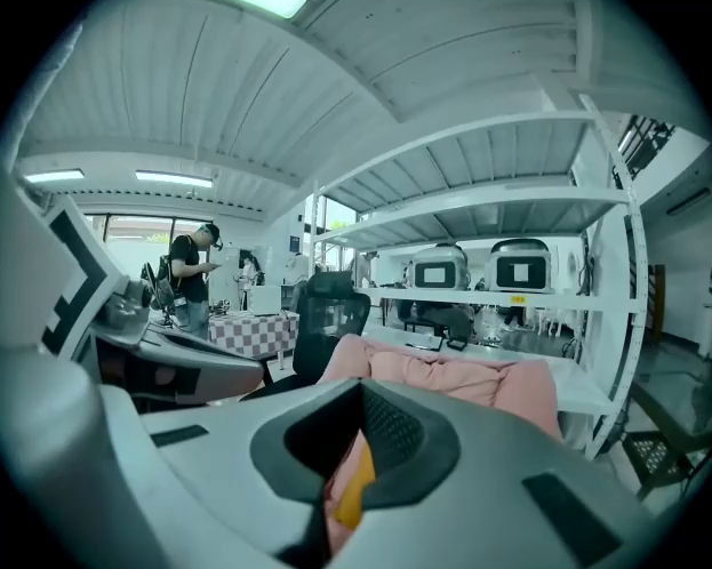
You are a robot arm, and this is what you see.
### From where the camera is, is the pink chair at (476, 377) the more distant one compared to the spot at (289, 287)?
No

